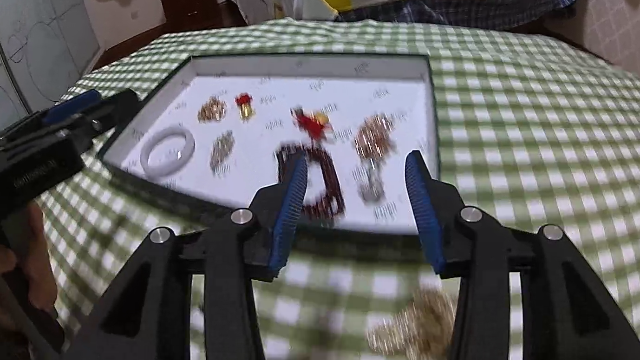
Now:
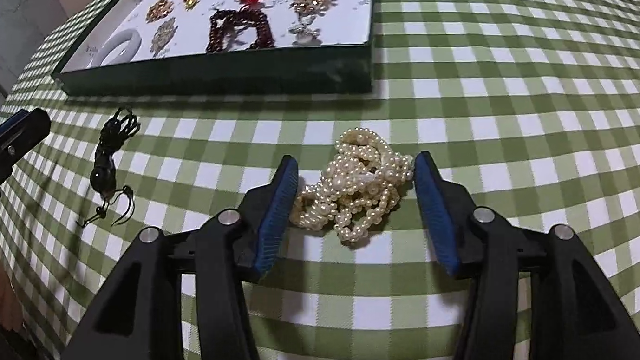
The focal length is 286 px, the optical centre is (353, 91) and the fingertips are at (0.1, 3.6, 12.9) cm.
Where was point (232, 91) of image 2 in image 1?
[305, 238]
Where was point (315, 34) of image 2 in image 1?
[380, 190]
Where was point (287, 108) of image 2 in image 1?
[355, 261]
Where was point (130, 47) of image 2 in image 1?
[185, 151]
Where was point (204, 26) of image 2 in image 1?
[267, 154]
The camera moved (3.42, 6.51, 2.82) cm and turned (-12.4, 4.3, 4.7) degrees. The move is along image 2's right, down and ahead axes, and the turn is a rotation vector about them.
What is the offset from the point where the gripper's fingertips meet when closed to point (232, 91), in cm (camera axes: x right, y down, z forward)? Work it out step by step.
Same point in image 1: (305, 238)
Lens distortion: too large to triangulate
Depth ≈ 16.5 cm
Right of the camera ≈ -7.5 cm
Down from the camera ≈ 0.0 cm
Offset = (right, down, depth) − fingertips = (-7.5, 0.0, 16.5) − (0.1, 3.6, 12.9) = (-7.6, -3.6, 3.6) cm
Between the fingers? no
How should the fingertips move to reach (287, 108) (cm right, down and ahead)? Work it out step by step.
Same point in image 1: (355, 261)
Lens distortion: too large to triangulate
Depth ≈ 15.7 cm
Right of the camera = (x − centre x) × depth / focal length = (287 − 353) × 15.7 / 286 = -3.6 cm
Down from the camera = (y − centre y) × depth / focal length = (108 − 91) × 15.7 / 286 = 0.9 cm
Offset = (right, down, depth) − fingertips = (-3.6, 0.9, 15.7) − (0.1, 3.6, 12.9) = (-3.7, -2.7, 2.8) cm
Between the fingers? no
